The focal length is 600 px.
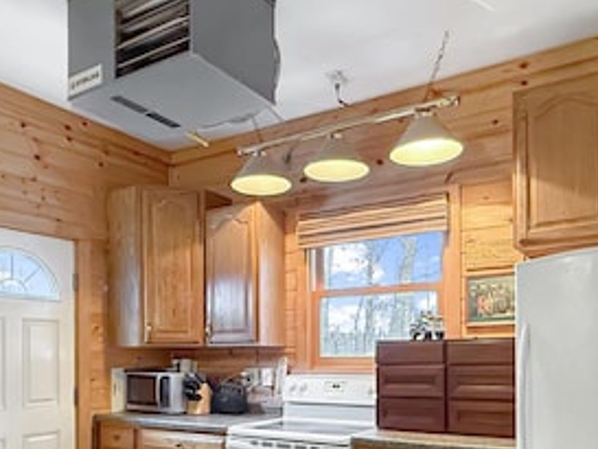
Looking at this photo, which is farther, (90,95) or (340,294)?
(340,294)

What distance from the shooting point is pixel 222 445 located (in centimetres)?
327

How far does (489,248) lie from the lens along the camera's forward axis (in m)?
3.43

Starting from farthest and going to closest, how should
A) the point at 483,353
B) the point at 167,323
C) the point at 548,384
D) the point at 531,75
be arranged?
1. the point at 167,323
2. the point at 531,75
3. the point at 483,353
4. the point at 548,384

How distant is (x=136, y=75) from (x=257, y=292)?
1816 millimetres

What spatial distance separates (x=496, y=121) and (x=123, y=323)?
262 centimetres

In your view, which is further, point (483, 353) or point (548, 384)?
point (483, 353)

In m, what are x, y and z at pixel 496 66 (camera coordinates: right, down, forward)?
(1.07, -0.81, 3.50)

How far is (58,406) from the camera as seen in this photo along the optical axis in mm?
3658

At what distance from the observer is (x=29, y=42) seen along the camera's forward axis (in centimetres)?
326

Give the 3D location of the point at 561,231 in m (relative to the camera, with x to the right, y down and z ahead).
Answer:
(1.18, 0.05, 2.74)

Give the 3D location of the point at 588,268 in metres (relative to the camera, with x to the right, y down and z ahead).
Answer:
(1.11, 0.18, 2.31)

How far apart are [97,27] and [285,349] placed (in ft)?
7.41

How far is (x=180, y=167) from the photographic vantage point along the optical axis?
474 centimetres

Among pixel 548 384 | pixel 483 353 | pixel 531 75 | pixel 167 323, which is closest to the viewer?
pixel 548 384

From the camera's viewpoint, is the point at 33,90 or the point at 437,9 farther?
the point at 33,90

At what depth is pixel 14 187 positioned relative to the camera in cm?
367

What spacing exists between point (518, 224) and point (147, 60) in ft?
5.74

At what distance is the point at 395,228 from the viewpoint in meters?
3.78

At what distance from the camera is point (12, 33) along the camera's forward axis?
3.18 metres

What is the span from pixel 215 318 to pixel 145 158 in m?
1.35

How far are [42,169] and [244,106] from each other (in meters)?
1.78

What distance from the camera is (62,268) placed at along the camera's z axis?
12.6ft
